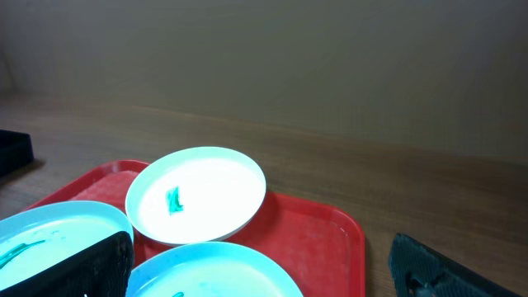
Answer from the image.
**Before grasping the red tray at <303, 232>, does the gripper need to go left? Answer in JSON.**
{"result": false}

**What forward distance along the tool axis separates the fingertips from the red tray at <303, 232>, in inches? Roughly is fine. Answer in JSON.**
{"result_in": 8}

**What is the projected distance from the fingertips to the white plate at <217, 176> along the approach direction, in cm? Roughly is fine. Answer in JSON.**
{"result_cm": 29}

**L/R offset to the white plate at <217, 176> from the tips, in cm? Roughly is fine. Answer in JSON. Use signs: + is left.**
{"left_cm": 7}

